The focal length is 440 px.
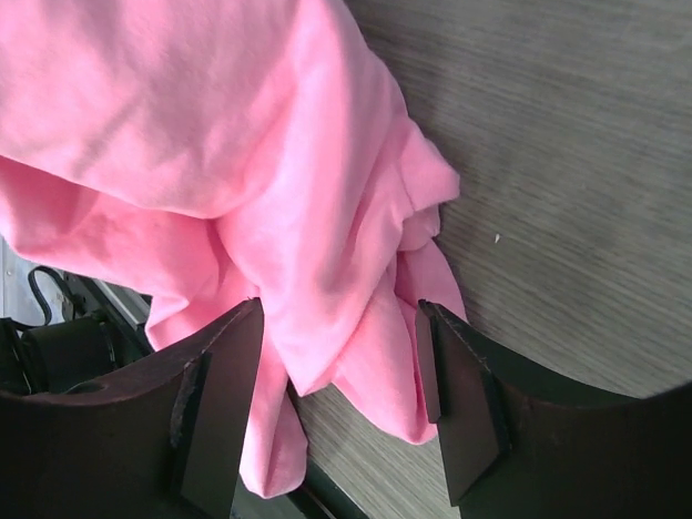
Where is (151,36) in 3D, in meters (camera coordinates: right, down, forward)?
(-0.054, -0.063, 0.121)

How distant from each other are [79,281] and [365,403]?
0.368m

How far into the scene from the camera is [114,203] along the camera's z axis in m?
0.177

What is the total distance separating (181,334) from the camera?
204 millimetres

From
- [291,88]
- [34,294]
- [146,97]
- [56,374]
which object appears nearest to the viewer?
[146,97]

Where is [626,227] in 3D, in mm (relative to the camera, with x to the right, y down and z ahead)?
(94, -11, 144)

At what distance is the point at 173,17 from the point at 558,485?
5.52 inches

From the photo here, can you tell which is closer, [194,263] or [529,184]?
[529,184]

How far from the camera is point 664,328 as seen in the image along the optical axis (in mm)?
141

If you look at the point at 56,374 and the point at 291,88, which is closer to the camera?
the point at 291,88

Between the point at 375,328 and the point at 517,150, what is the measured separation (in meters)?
0.087

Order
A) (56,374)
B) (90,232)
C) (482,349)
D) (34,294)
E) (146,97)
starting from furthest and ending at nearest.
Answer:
1. (34,294)
2. (56,374)
3. (90,232)
4. (146,97)
5. (482,349)

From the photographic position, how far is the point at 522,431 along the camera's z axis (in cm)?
6.4

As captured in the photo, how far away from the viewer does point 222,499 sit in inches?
4.10

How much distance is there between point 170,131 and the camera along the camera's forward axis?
0.137m

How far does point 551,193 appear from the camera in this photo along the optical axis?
0.157m

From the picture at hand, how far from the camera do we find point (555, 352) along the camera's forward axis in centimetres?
16.4

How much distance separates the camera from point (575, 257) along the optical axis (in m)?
0.155

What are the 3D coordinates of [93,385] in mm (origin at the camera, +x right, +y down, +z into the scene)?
(-44, 22, 76)

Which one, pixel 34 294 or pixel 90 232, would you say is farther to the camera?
pixel 34 294

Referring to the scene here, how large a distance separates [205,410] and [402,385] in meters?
0.094

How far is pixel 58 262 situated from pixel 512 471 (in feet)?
0.590

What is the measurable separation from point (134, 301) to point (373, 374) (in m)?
0.281
